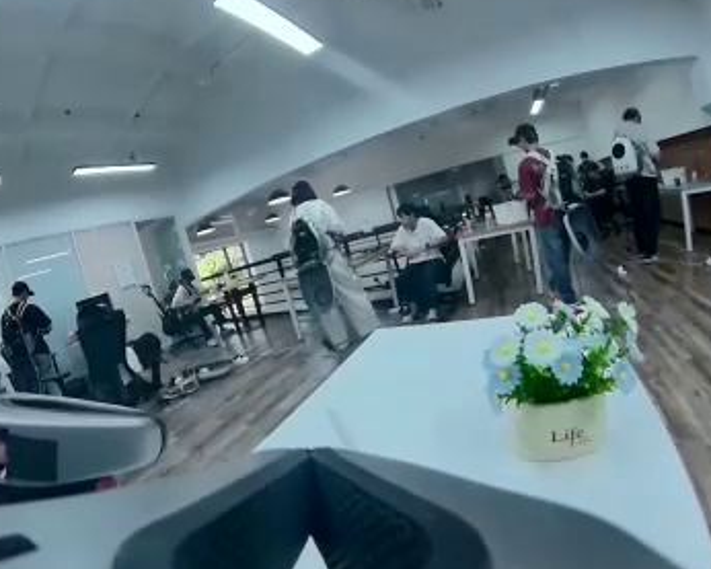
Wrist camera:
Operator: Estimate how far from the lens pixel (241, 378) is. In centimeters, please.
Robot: 274.8 centimeters
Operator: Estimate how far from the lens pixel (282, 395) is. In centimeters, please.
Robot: 227.7 centimeters
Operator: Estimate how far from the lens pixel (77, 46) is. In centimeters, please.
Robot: 192.4 centimeters
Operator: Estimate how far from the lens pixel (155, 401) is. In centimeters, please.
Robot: 247.6 centimeters
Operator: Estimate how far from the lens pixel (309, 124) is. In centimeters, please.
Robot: 379.4 centimeters
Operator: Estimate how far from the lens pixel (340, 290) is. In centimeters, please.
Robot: 253.9 centimeters
